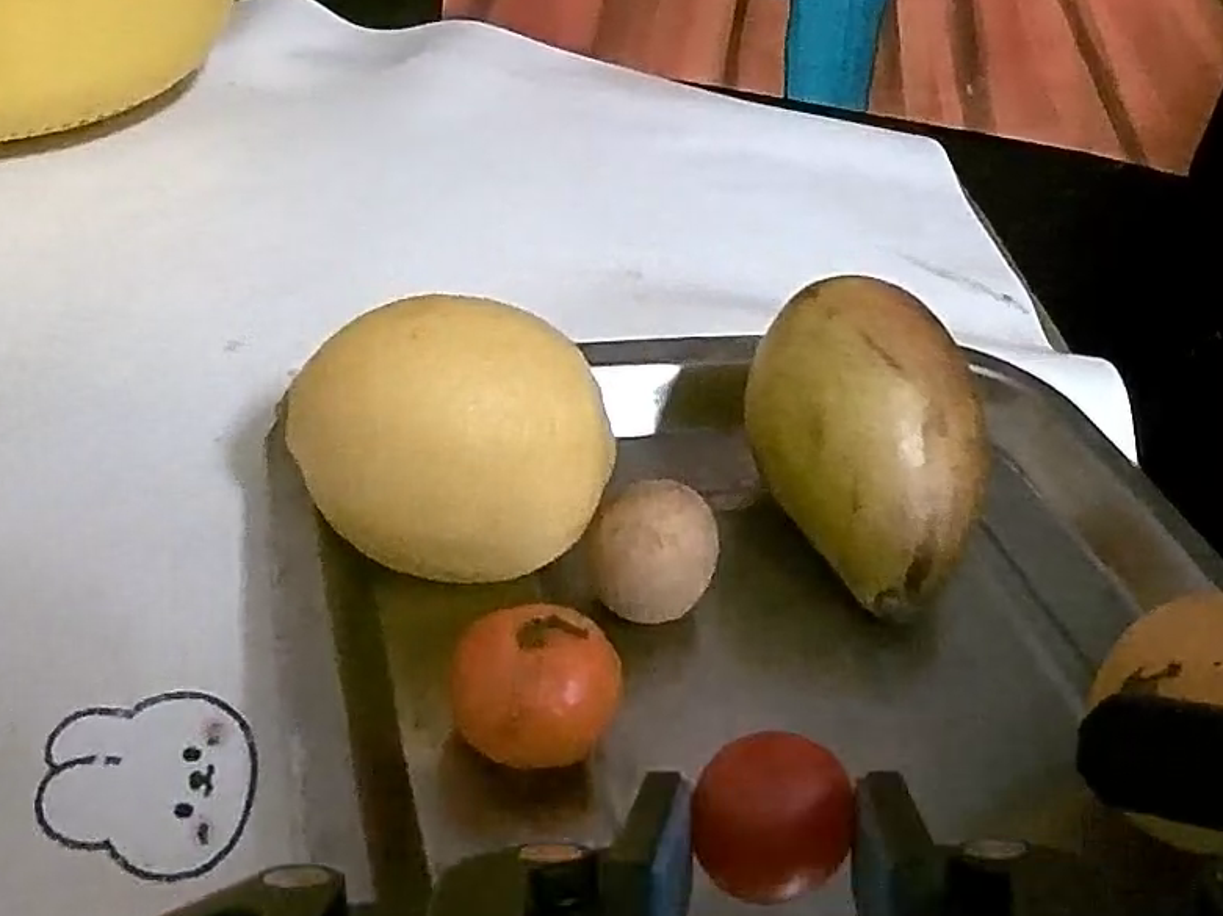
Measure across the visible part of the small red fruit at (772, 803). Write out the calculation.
Actual span ≈ 2.3 cm
Opposite edges: (772, 732), (772, 902)
Span in pixels = 902 - 732 = 170 px
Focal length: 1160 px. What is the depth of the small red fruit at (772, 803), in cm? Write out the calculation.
Depth = focal length · actual span / span in pixels = 1160 · 2.3 / 170 = 15.7 cm
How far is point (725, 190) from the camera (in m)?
0.416
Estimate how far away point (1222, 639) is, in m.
0.184
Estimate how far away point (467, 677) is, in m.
0.186
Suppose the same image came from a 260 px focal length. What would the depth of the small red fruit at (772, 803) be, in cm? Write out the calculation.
Depth = focal length · actual span / span in pixels = 260 · 2.3 / 170 = 3.5 cm
